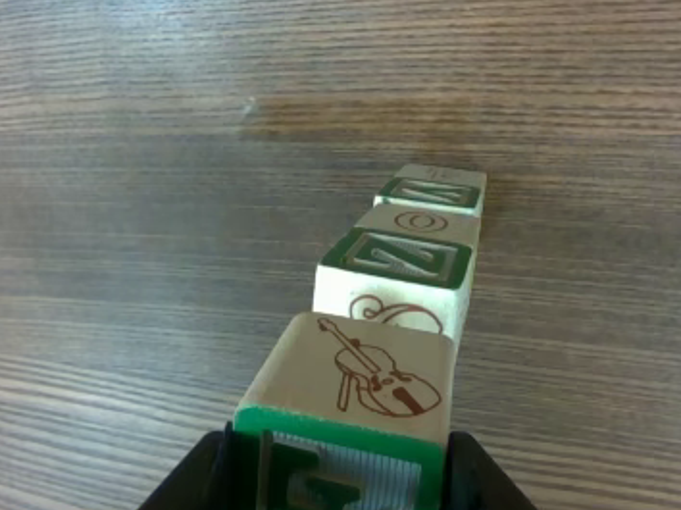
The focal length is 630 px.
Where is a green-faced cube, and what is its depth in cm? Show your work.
Position in the image: (343, 407)
Endpoints: (236, 435), (442, 462)
Size in the image = sqrt((442 - 236)^2 + (462 - 435)^2) = 208 px
Real size: about 2.9 cm
Depth = focal length * real size / size in the image = 630 * 2.9 / 208 = 8.8 cm
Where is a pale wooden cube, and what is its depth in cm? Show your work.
Position in the image: (395, 272)
Endpoints: (331, 250), (472, 281)
Size in the image = sqrt((472 - 331)^2 + (281 - 250)^2) = 144 px
Real size: about 3.2 cm
Depth = focal length * real size / size in the image = 630 * 3.2 / 144 = 14.0 cm
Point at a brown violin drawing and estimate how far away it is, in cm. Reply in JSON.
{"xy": [395, 391], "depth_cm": 9.3}
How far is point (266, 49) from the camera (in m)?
0.245
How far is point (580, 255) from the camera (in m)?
0.233
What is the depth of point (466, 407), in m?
0.264
